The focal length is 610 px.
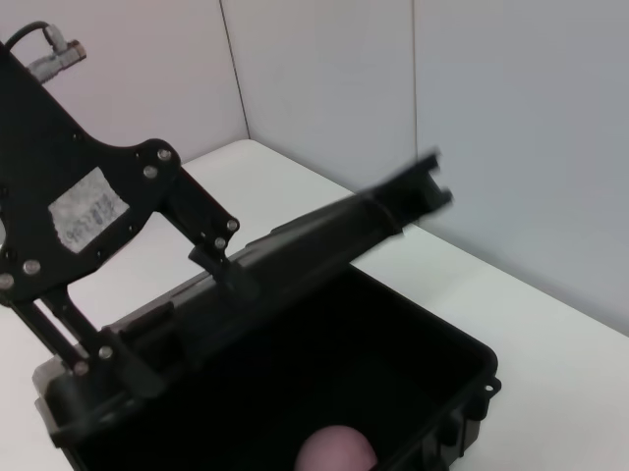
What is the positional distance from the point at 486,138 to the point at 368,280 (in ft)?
0.61

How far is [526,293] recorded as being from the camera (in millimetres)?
601

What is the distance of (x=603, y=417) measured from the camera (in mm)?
482

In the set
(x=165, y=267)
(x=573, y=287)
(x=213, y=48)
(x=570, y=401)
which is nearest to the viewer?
(x=570, y=401)

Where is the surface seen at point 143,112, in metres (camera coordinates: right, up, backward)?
(-0.212, 0.162, -0.844)

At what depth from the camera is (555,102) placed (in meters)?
0.52

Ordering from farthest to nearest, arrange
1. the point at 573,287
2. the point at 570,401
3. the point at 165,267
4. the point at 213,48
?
the point at 213,48 → the point at 165,267 → the point at 573,287 → the point at 570,401

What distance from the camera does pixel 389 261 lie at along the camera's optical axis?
0.66 m

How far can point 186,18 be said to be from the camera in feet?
2.65

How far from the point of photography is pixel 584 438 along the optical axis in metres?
0.47

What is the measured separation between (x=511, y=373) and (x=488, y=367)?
0.12 metres

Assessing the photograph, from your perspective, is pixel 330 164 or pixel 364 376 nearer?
pixel 364 376

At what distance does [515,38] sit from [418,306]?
240 mm

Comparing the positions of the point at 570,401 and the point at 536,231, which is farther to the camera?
the point at 536,231

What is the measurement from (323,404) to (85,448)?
0.20 meters

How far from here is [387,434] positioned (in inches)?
20.16

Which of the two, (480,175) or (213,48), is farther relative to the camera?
(213,48)

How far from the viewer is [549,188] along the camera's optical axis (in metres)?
0.57

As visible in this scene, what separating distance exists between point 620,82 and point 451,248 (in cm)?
25.7

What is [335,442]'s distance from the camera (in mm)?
450

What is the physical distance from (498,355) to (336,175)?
36.4 cm

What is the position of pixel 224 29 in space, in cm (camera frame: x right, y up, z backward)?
(-10.3, 27.9, -85.4)

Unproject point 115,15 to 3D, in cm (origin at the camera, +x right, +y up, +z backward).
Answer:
(-22.3, 26.3, -75.1)
